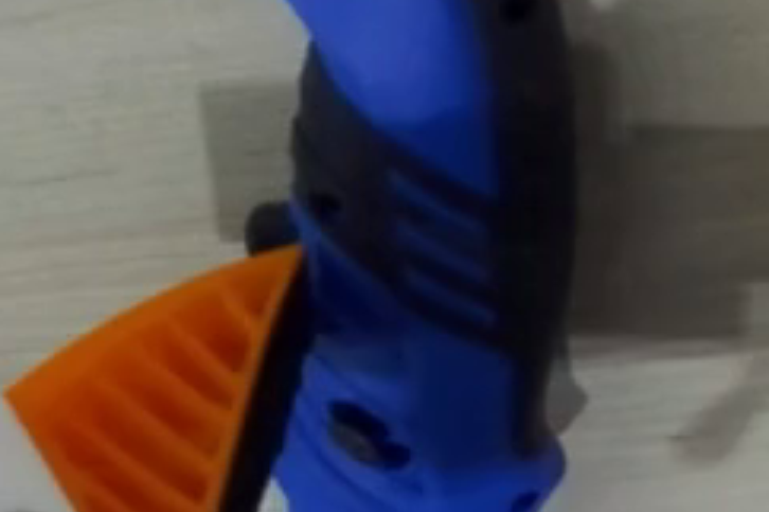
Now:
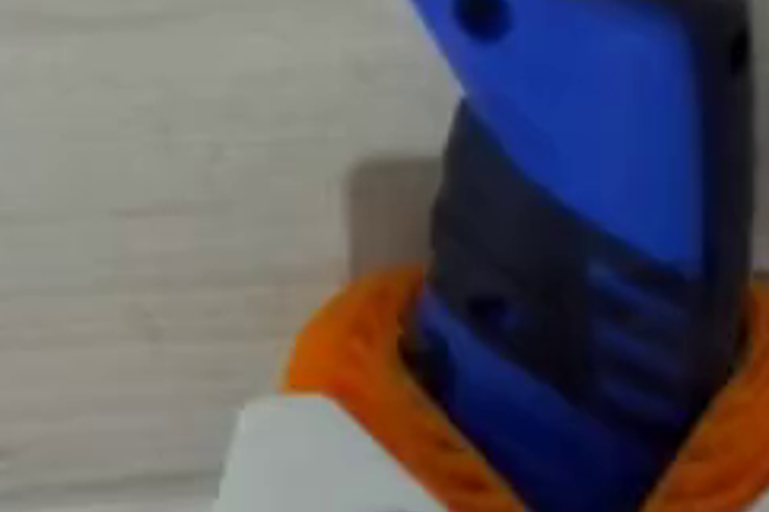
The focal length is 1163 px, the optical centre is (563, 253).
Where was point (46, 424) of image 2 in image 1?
[2, 359]
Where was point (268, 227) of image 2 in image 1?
[148, 187]
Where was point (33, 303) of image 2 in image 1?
out of view
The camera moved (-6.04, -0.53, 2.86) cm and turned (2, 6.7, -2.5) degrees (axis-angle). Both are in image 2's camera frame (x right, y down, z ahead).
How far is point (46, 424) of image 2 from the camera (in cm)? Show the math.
In image 1: (2, 359)
Lens distortion: small
Corrected for the turn = (2, 359) rotated by (-2, -6.7, 2.5) degrees = (-184, 379)
Shift in x = -184 − 46 = -230 px
Pixels from centre = -184 − 563 = -747 px
Depth = (focal length × move right − pixels from centre × move ahead) / shift = (1163 × (-6.04) − (-747) × 2.86) / (-230) = (-7024.52 − (-2136.42)) / (-230) = -4888.1 / (-230) = 21.3 cm
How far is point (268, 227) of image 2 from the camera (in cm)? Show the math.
In image 1: (148, 187)
Lens distortion: small
Corrected for the turn = (148, 187) rotated by (-2, -6.7, 2.5) degrees = (-9, 203)
Shift in x = -9 − 268 = -277 px
Pixels from centre = -9 − 563 = -572 px
Depth = (focal length × move right − pixels from centre × move ahead) / shift = (1163 × (-6.04) − (-572) × 2.86) / (-277) = (-7024.52 − (-1635.92)) / (-277) = -5388.6 / (-277) = 19.5 cm
